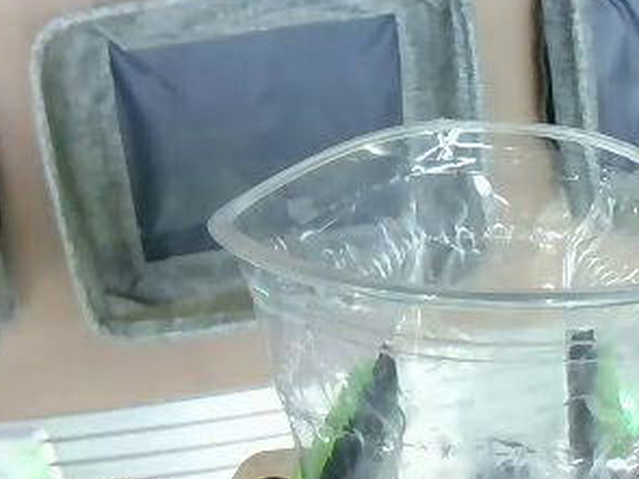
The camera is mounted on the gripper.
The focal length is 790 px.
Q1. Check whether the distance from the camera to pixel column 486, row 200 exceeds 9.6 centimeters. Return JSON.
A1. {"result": true}

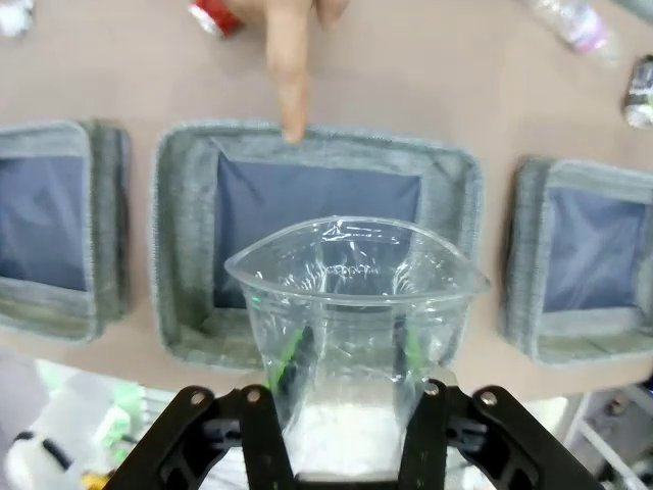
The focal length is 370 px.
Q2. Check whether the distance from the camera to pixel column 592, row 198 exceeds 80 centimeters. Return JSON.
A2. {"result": false}

